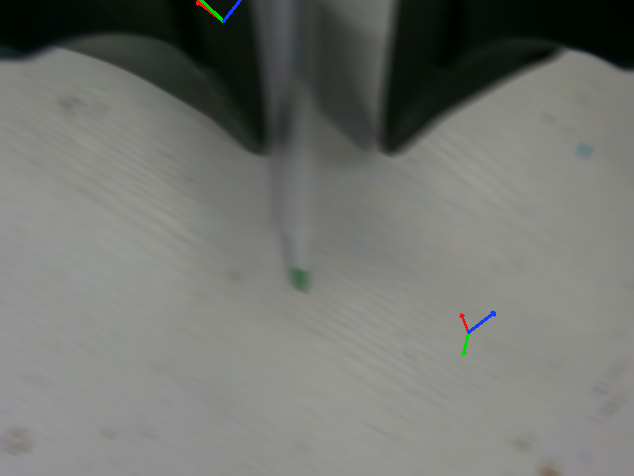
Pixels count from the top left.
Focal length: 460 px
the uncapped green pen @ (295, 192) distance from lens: 148 mm
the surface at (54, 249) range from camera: 143 mm
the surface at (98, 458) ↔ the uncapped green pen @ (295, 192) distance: 104 mm
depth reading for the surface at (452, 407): 162 mm
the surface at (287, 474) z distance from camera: 155 mm
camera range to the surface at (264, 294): 152 mm
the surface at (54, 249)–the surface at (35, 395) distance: 45 mm
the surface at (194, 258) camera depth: 149 mm
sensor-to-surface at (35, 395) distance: 143 mm
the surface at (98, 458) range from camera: 146 mm
